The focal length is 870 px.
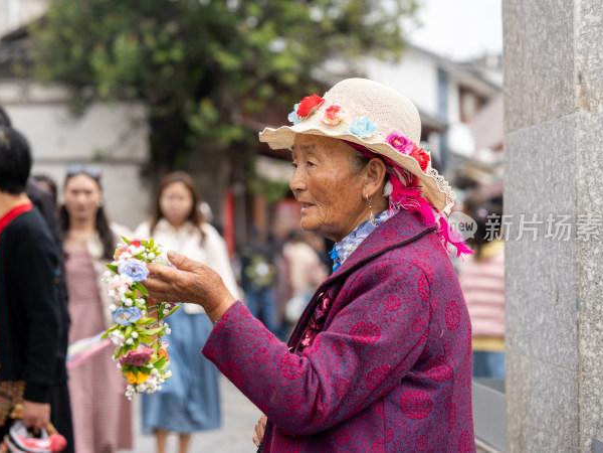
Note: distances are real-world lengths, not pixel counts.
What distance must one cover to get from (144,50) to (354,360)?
42.8 feet

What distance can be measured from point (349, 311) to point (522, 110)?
4.45 ft

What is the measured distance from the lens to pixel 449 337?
7.06ft

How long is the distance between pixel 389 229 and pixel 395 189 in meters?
0.13

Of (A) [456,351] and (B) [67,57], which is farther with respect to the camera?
(B) [67,57]

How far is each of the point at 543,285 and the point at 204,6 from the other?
11.8 metres

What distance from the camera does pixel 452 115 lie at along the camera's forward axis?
35.4m

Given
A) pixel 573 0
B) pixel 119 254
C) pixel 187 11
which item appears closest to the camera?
pixel 119 254

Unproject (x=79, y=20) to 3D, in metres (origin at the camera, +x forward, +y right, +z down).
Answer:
(14.48, -3.73, -3.46)

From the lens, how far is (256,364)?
2.03 m

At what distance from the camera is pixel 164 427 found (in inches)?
250

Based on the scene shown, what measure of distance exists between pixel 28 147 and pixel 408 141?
218 cm

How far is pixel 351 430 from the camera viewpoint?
210 centimetres

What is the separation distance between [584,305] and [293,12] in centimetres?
1160

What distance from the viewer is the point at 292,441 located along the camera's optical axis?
7.12 ft

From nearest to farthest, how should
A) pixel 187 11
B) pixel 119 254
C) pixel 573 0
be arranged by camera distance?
1. pixel 119 254
2. pixel 573 0
3. pixel 187 11

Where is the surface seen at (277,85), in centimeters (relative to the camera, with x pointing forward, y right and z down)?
(1607, -44, -262)

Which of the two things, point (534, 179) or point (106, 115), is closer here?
point (534, 179)

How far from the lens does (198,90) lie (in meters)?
15.2

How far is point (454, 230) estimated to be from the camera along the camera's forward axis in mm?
2609

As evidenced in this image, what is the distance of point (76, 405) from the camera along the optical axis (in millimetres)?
5879

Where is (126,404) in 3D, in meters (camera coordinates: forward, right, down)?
(6.07, -1.24, 1.25)

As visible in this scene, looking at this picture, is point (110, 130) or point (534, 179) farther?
point (110, 130)
